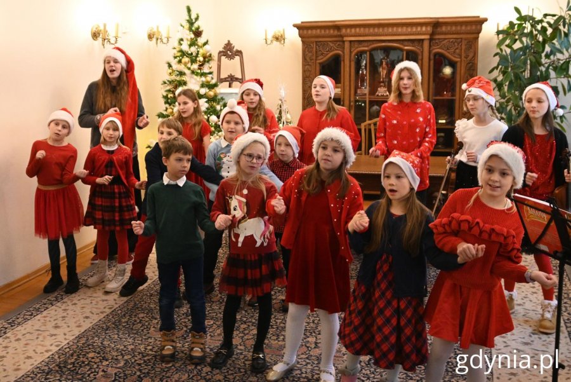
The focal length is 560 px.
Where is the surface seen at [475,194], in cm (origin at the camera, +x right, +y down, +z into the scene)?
(79, 2, 233)

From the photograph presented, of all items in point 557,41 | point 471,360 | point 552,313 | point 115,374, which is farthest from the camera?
point 557,41

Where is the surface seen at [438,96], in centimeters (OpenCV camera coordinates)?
(195, -121, 715)

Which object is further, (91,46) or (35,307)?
(91,46)

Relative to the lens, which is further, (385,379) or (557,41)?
(557,41)

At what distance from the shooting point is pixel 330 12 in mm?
7648

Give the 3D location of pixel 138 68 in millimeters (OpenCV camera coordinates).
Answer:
(-1594, -1329, 6078)

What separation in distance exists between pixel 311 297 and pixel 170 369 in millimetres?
855

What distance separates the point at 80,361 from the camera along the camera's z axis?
2.93m

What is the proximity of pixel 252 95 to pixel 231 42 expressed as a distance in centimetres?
407

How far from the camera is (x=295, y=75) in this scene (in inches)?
310

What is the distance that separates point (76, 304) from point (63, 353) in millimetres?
714

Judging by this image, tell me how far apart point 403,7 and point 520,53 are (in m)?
1.79

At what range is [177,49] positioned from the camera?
612cm

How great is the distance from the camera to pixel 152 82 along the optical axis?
649cm

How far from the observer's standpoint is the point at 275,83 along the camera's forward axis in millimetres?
7934

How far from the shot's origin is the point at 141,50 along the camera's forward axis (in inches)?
241

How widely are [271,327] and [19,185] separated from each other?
222cm

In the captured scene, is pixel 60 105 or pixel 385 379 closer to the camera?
pixel 385 379

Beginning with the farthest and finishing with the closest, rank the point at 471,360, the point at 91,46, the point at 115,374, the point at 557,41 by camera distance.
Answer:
the point at 557,41 → the point at 91,46 → the point at 115,374 → the point at 471,360

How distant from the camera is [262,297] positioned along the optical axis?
109 inches

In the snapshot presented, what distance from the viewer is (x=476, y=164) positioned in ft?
12.3

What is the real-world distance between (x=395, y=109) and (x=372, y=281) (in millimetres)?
1942
